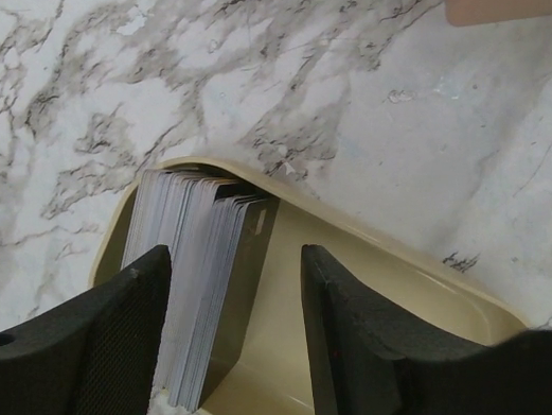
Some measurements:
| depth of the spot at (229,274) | 6.7 inches |
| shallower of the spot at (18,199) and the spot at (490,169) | the spot at (490,169) |
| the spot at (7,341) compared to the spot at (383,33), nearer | the spot at (7,341) |
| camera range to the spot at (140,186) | 6.9 inches |
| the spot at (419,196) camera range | 8.6 inches |
